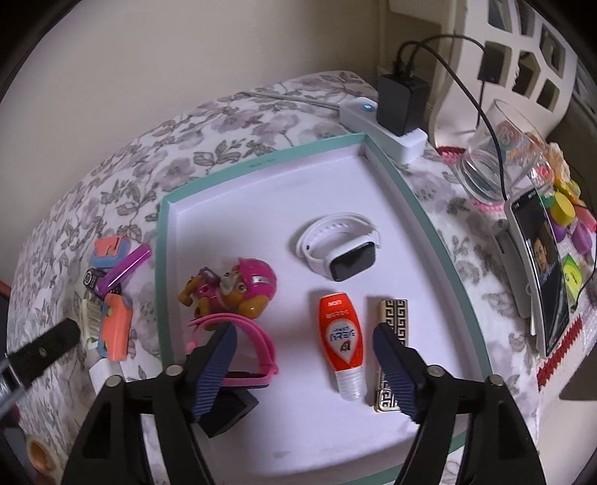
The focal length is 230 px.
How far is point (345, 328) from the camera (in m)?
0.146
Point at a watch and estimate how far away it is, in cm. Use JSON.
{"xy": [349, 256], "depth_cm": 15.6}
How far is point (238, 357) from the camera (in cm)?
16.5
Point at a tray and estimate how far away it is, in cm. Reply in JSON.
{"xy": [252, 209], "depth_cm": 22.0}
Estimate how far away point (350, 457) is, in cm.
12.4
